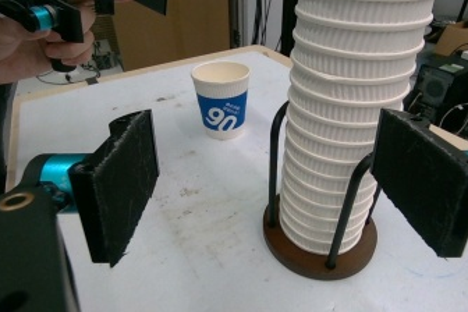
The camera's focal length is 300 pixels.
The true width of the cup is 63 mm.
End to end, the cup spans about 108 mm.
